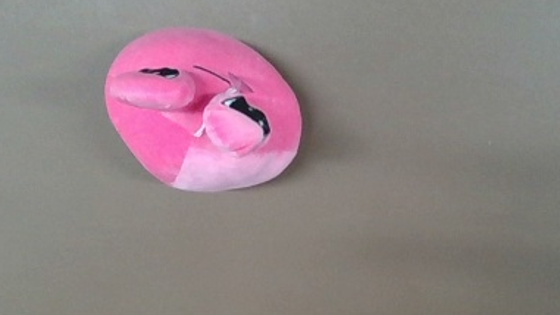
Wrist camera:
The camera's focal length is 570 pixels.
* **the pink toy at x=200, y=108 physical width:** 17.3 cm
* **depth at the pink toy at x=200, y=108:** 45.2 cm
